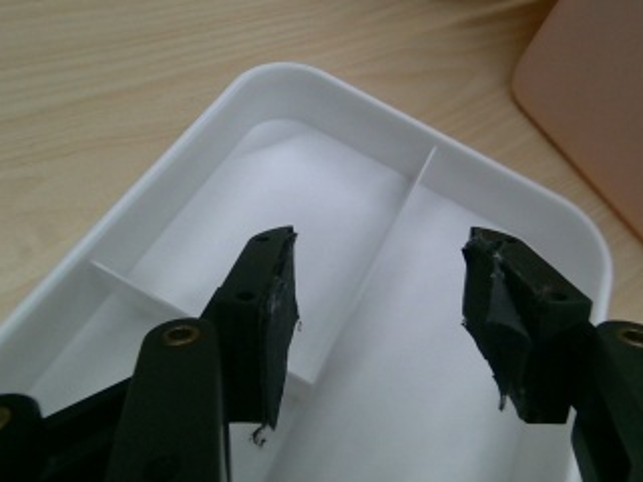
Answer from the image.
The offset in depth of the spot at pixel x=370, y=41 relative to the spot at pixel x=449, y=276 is 5.5cm.
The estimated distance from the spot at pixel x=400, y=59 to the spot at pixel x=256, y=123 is 9.2cm.
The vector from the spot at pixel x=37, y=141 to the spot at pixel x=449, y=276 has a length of 17.3cm.
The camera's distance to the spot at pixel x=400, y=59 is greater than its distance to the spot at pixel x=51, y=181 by 6.2cm.
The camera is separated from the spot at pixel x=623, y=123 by 18.3cm.
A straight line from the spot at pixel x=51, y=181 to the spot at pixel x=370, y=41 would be 16.8cm long.
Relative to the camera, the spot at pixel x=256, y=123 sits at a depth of 19.6cm.
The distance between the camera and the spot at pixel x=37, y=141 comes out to 17.6cm.
